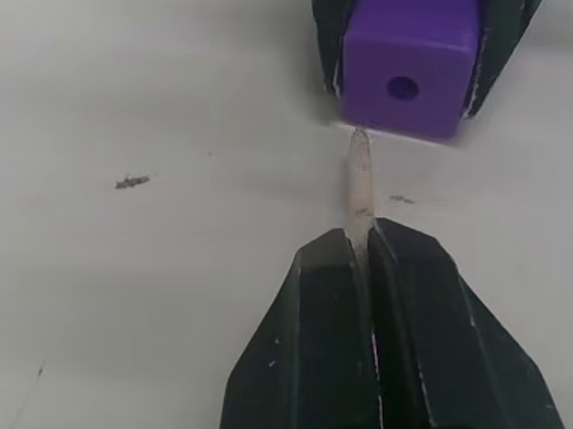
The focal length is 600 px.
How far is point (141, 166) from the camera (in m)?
0.144
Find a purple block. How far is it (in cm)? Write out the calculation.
Pixel: (413, 37)
Edge pixels: (344, 40), (475, 58)
Size in the image = √((475 − 344)² + (58 − 40)²) = 132 px
True size ≈ 2.8 cm
Depth = focal length × true size / size in the image = 600 × 2.8 / 132 = 12.7 cm
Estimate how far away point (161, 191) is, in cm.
14.0
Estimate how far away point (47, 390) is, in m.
0.112
